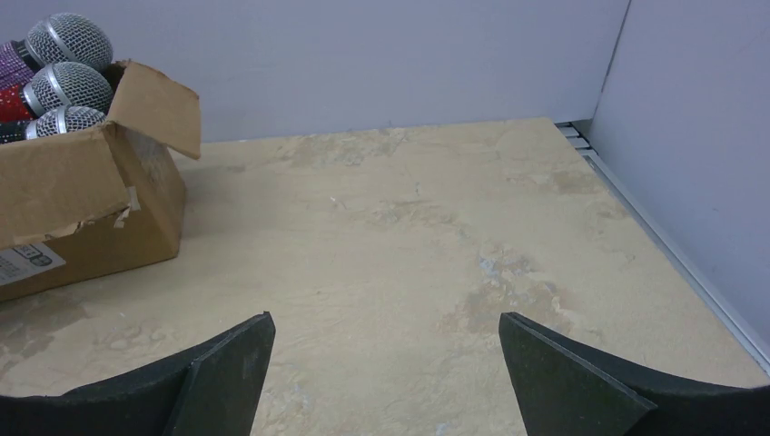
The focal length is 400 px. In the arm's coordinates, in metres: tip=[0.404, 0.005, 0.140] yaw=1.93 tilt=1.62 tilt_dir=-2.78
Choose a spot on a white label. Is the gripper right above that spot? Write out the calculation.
White label: pixel (28, 262)
Where the gripper would land: below the picture
Error right in the picture: about -0.283 m
Error up in the picture: about 0.126 m
Picture right, in the arm's axes = (cos(yaw), sin(yaw)) = (cos(1.93), sin(1.93)) = (-0.352, 0.936)
Picture up, in the arm's axes = (-sin(yaw), cos(yaw)) = (-0.936, -0.352)
Move = error right * picture right + error up * picture up = -0.283 * (-0.352, 0.936) + 0.126 * (-0.936, -0.352) = (-0.018, -0.309) m
Goal = tip + move = (0.404, 0.005) + (-0.018, -0.309) = (0.386, -0.304) m
Length of the move = sqrt((-0.018)^2 + (-0.309)^2) = 0.310 m
Lined up (within 0.02 m)? 0.310 >= 0.02, so no
